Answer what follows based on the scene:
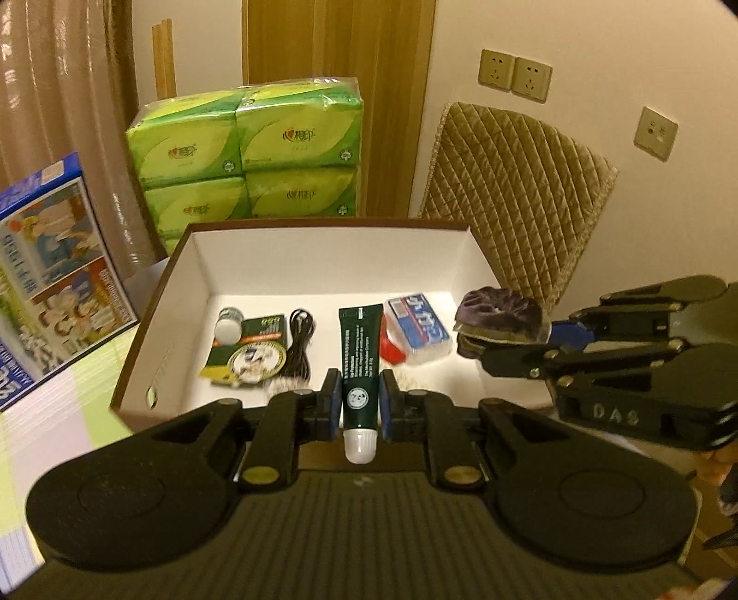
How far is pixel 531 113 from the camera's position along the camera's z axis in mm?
634

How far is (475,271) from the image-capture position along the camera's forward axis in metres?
0.40

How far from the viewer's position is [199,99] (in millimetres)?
318

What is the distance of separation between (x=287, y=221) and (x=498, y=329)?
28.4 centimetres

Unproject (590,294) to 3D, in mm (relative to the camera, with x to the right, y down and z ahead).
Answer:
(576, 1, 731)

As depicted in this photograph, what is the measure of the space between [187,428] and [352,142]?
1.144ft

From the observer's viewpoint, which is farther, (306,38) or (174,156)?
(306,38)

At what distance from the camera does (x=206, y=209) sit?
38.6 cm

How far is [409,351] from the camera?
376 mm

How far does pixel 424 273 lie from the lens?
1.499 feet

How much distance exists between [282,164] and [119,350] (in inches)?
12.56

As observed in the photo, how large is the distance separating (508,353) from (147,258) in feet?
4.91

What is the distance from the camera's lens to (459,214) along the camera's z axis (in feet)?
2.71

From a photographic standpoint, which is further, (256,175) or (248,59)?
(248,59)

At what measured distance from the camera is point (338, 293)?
46.8cm

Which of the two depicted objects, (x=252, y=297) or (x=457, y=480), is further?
(x=252, y=297)

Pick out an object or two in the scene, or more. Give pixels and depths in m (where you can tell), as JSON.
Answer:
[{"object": "small white-capped bottle", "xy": [229, 323], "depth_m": 0.375}, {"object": "blue milk carton box", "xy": [51, 277]}, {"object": "dark green tube", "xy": [359, 356]}, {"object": "coiled black cable", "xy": [299, 342]}, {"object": "quilted cushion", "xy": [511, 194], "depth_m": 0.711}, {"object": "green packet", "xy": [252, 353], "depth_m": 0.368}]

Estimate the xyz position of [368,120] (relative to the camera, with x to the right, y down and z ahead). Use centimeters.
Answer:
(1.4, -38.6, 69.9)
